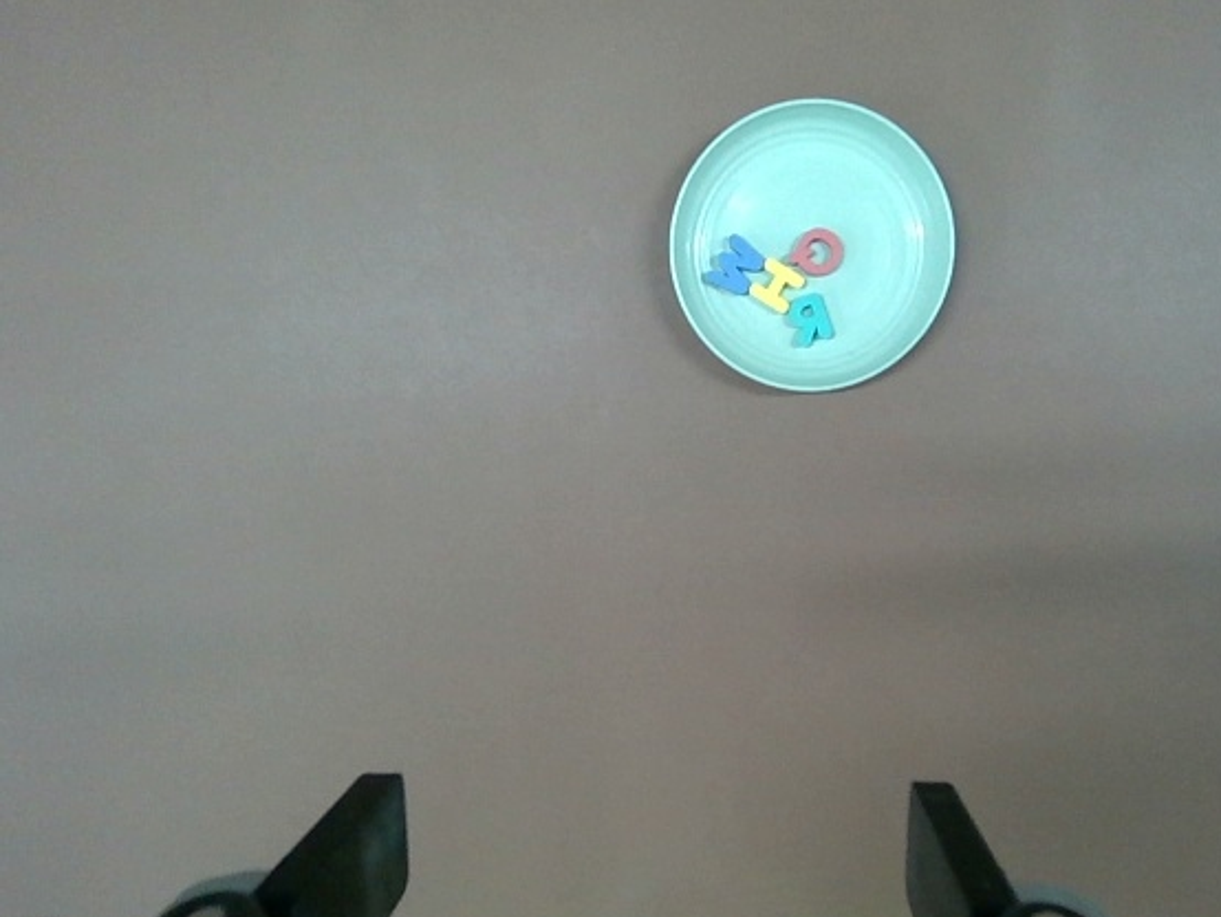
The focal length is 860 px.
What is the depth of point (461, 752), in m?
0.686
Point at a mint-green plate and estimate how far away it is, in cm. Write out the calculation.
Pixel: (801, 166)
Edge pixels: (812, 100), (812, 391)
Size in the image = 391 − 100 = 291 px
Physical size ≈ 19.9 cm
Depth = focal length × physical size / size in the image = 860 × 19.9 / 291 = 58.8 cm
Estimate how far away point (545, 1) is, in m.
0.599
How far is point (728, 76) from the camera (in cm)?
60.4
